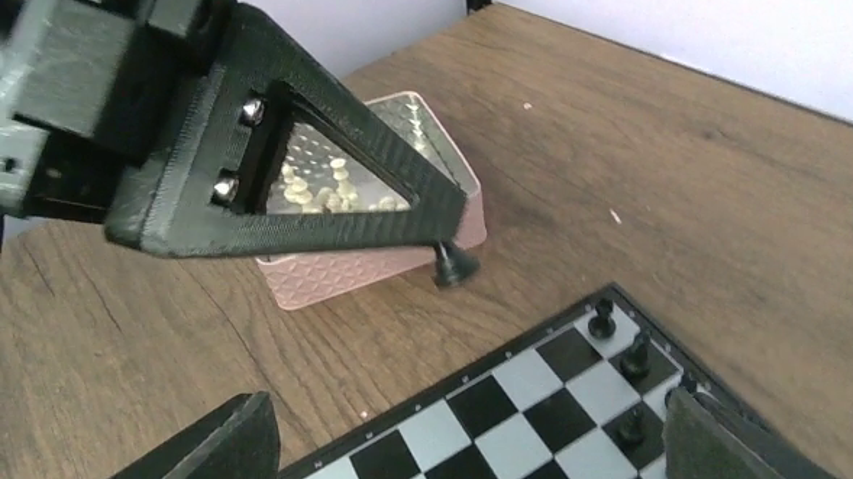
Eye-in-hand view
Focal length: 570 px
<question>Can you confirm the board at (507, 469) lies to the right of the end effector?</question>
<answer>Yes.</answer>
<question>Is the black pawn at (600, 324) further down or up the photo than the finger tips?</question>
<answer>Up.</answer>
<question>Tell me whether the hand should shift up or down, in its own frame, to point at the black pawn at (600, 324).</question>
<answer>Down.</answer>
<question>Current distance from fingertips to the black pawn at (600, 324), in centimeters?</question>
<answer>27.6cm.</answer>
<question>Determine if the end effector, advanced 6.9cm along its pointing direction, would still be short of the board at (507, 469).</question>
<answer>Yes.</answer>
